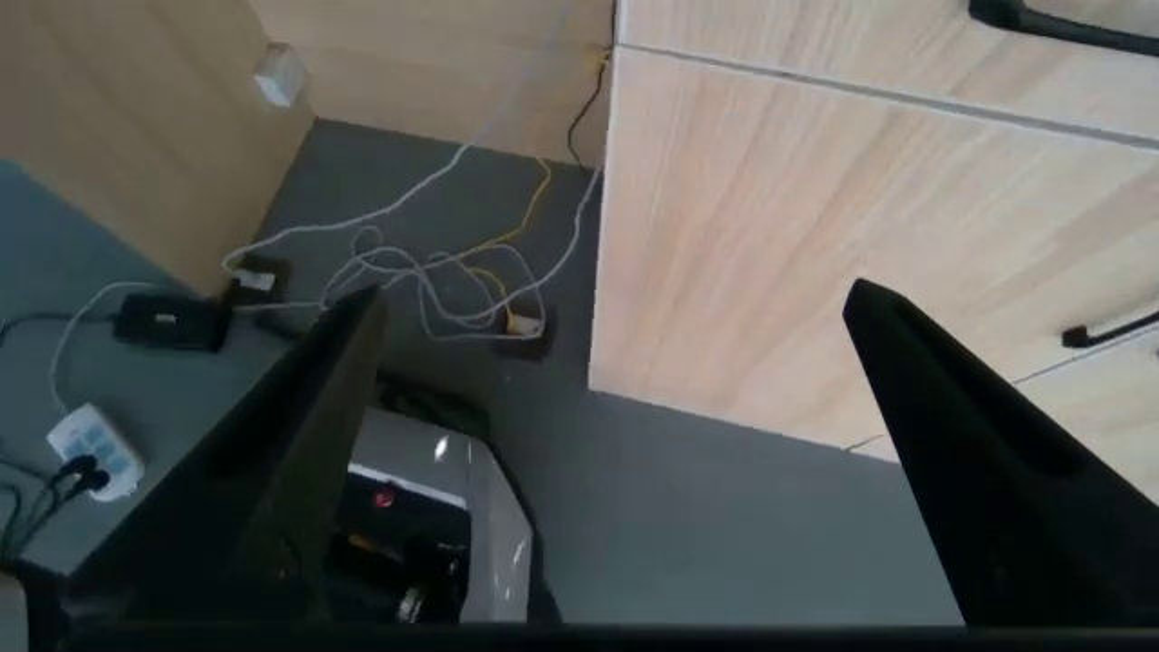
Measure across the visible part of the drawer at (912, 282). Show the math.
True size: about 38.2 cm
Opposite edges: (604, 222), (1105, 320)
Apparent size = sqrt((1105 - 604)^2 + (320 - 222)^2) = 510 px
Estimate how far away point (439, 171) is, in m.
1.290
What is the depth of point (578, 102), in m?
1.101
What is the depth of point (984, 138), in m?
0.294
